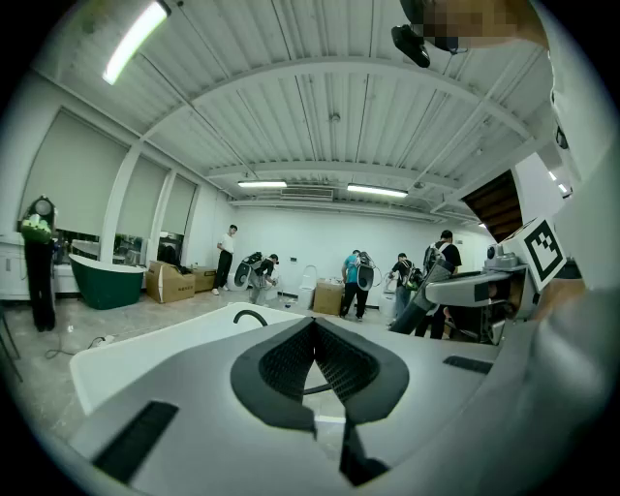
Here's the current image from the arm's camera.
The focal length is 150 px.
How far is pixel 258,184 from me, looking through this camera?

Approx. 276 cm

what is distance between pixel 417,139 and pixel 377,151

Approx. 61 cm

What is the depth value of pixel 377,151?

Approx. 189 cm

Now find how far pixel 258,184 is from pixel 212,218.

Approx. 170 cm

